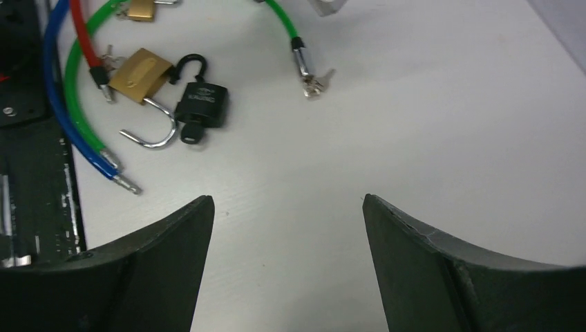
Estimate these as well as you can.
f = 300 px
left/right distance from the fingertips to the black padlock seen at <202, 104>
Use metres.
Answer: 0.104 m left.
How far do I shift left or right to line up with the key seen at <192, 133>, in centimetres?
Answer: 11.4 cm left.
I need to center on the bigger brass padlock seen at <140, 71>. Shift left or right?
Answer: Left.
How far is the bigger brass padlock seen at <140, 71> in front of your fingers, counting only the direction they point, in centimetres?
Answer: Around 24.5 cm.
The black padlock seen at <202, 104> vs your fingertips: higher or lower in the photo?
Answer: Higher.
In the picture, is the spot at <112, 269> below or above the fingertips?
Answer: Below.
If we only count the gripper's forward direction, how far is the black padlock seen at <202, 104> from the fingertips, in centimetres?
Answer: Around 19.7 cm.
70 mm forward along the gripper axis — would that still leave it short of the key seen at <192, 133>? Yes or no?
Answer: Yes.
